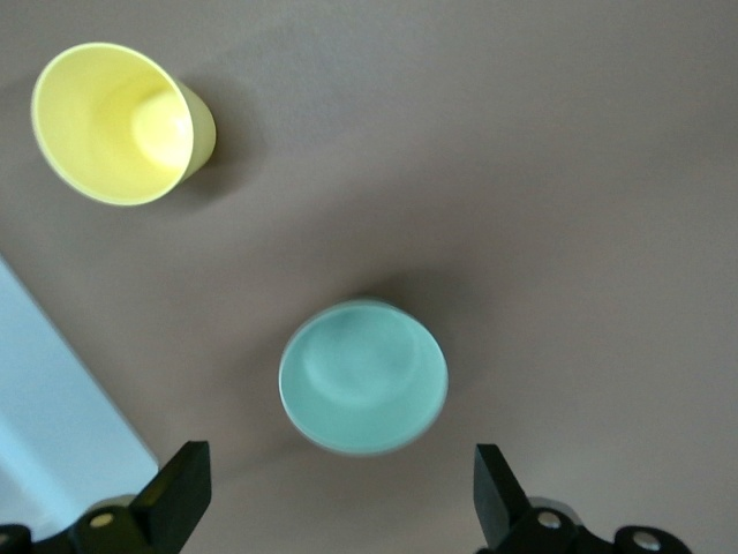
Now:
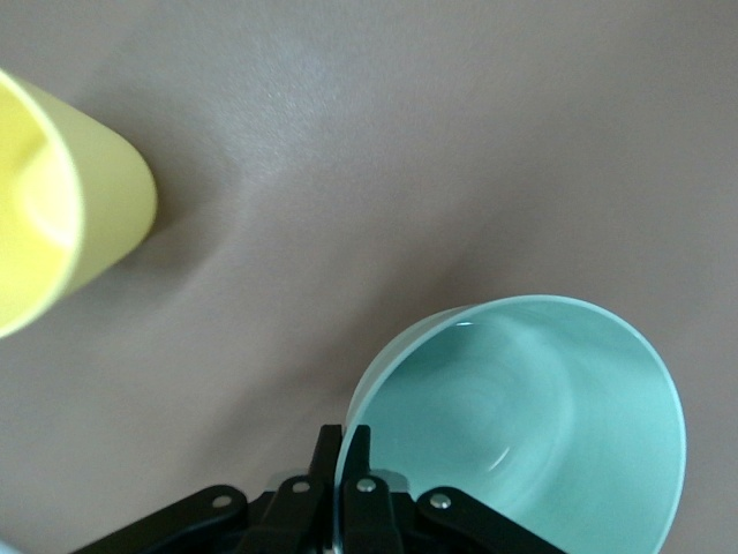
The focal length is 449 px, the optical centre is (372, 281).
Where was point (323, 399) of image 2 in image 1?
[269, 299]
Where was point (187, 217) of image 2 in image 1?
[227, 164]
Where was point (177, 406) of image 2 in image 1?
[180, 271]
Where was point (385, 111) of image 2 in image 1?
[363, 146]
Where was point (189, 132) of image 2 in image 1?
[246, 116]
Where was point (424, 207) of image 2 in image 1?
[367, 209]
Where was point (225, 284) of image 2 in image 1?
[236, 210]
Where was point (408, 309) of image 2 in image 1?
[338, 265]
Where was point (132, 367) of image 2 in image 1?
[162, 238]
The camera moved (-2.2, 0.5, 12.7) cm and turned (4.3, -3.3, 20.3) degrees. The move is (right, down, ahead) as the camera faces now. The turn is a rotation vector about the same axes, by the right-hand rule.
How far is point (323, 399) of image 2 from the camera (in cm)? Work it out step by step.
Same point in image 1: (269, 299)
Lens distortion: small
Without the rotation = (269, 299) rotated by (-4.3, 3.3, -20.3) degrees = (313, 362)
Disparity in y = 362 - 399 = -37 px
Pixels from centre = 362 - 281 = 81 px
Depth = (focal length * move down - pixels from centre * move ahead) / disparity = (449 * 0.5 - 81 * 12.7) / (-37) = (224.5 - 1028.7) / (-37) = -804.2 / (-37) = 21.7 cm
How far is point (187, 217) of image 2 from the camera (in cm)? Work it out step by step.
Same point in image 1: (227, 164)
Lens distortion: small
Without the rotation = (227, 164) rotated by (-4.3, 3.3, -20.3) degrees = (232, 251)
Disparity in x = 232 - 187 = 45 px
Pixels from centre = 232 - 372 = -140 px
Depth = (focal length * move right - pixels from centre * move ahead) / disparity = (449 * (-2.2) - (-140) * 12.7) / 45 = (-987.8 - (-1778)) / 45 = 790.2 / 45 = 17.6 cm
